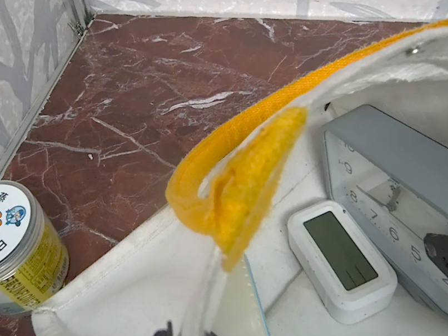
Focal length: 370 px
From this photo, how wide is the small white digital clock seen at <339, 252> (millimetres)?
58 millimetres
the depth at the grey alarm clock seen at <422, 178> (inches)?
9.4 inches
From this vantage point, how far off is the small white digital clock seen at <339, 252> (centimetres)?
30.5 centimetres
